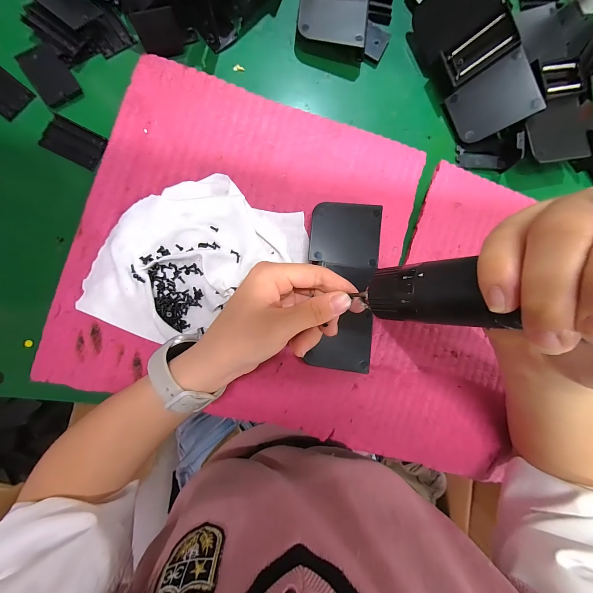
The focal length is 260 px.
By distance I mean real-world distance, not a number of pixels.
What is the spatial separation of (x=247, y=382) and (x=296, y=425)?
0.066 metres

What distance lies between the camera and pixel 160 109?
25.9 cm

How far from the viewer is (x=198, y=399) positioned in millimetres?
201

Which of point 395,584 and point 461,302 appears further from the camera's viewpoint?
point 395,584

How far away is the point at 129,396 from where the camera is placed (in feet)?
0.693

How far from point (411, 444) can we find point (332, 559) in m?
0.138

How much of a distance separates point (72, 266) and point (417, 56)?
0.426 meters

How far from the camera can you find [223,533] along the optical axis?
0.198 m

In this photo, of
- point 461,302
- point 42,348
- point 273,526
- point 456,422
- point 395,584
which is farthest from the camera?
point 456,422

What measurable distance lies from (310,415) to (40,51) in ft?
1.439

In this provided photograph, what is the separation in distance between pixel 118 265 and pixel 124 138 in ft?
0.408

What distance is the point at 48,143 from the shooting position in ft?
0.838

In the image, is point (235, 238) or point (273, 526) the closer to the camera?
point (273, 526)

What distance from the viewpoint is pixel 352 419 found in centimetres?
27.2

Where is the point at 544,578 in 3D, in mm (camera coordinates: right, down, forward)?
(159, 181, 170)

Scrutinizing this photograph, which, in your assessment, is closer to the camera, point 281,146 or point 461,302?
point 461,302

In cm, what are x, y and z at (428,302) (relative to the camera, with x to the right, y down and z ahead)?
(6.6, 0.3, 13.4)

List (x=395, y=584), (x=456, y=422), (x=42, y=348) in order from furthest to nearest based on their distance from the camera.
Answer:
(x=456, y=422), (x=42, y=348), (x=395, y=584)

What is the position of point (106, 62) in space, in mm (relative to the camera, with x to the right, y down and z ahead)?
(-190, -233, 263)

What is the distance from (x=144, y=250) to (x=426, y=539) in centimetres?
33.6

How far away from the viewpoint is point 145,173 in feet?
0.847

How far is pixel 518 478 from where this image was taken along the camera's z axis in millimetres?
243

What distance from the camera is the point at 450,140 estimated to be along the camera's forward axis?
0.302 meters
